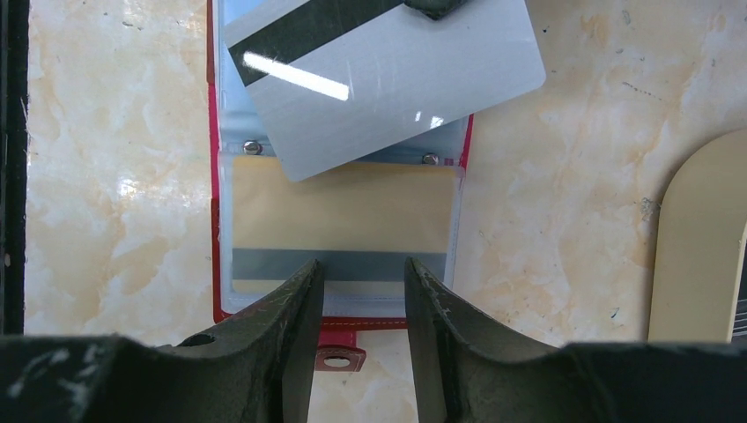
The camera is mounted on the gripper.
Measured left/right from the fingertips, the gold-tan credit card near column 343, row 202 sits 8 millimeters to the left.
The distance from the fingertips to the pale grey credit card near column 388, row 80 is 71 millimeters.
The fingertips would draw level with the gold-tan credit card near column 343, row 202 after a forward move of 18 millimeters.
